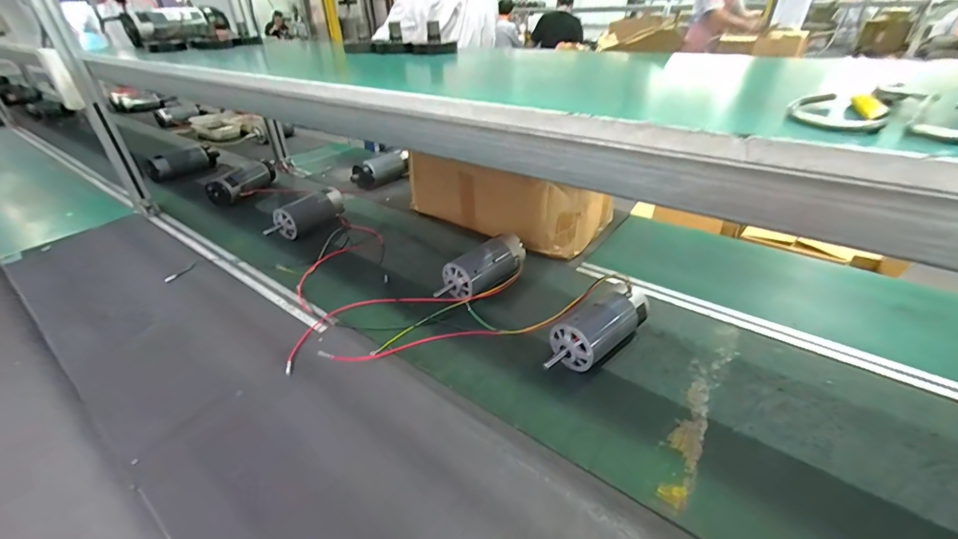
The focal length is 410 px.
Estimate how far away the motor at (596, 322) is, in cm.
65.5
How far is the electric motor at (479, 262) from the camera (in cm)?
81.3
